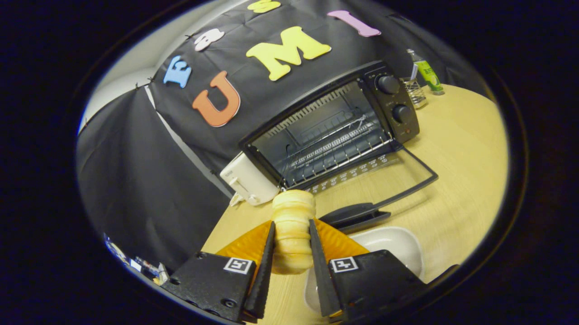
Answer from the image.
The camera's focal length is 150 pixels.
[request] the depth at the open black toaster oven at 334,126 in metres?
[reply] Looks like 0.438 meters.
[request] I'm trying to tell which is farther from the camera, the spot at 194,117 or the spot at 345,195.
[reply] It would be the spot at 194,117.
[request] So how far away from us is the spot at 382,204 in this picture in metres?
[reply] Looks like 0.145 meters.
